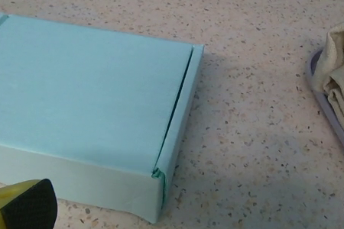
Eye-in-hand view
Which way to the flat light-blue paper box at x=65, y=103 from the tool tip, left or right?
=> left
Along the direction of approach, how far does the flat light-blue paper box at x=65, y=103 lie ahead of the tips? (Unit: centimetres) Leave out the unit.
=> 8
